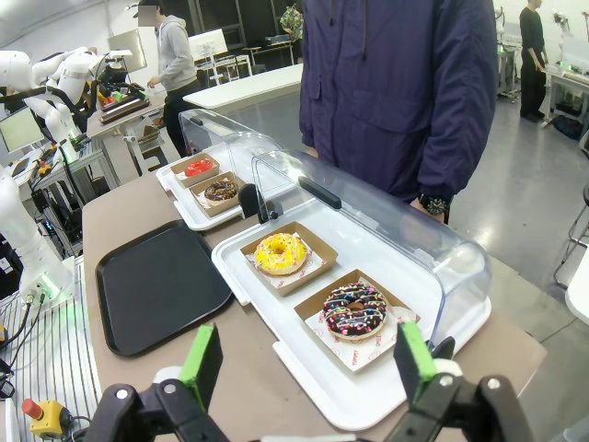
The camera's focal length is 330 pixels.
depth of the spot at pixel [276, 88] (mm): 1798
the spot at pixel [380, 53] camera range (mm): 534
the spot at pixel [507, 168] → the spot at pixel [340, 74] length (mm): 2359
